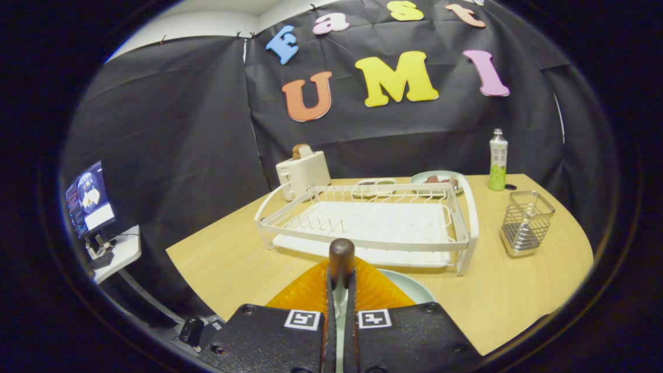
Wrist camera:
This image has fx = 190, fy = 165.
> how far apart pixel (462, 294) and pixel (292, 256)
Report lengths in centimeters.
32.8 cm.
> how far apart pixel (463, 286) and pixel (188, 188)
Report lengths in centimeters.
105.9 cm.
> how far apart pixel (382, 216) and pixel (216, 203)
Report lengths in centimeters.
84.3 cm.
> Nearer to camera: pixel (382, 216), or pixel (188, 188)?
Pixel (382, 216).
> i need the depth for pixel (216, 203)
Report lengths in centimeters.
85.4 cm.
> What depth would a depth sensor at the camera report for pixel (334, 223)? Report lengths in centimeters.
47.4 cm.
